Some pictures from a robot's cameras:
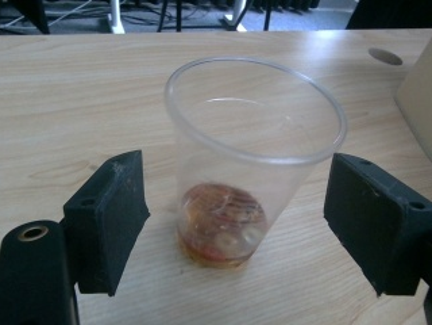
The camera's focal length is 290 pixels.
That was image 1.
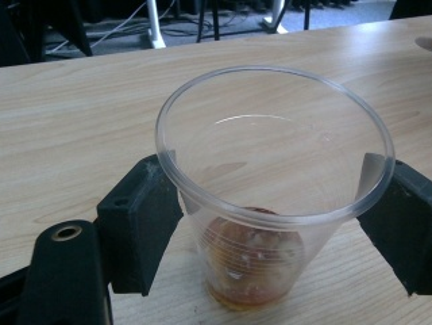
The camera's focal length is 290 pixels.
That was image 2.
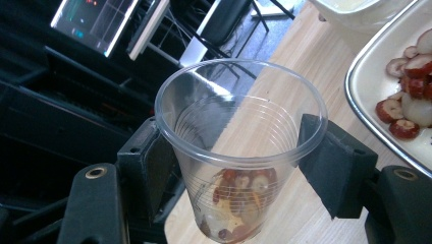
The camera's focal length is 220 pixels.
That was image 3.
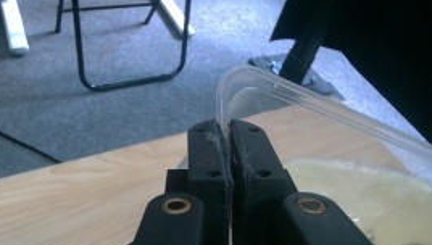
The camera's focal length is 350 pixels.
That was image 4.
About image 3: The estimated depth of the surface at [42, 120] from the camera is 1.202 m.
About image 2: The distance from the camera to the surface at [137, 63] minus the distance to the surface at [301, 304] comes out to 0.168 m.
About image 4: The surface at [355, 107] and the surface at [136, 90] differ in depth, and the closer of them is the surface at [136, 90].
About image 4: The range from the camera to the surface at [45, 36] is 1.466 m.
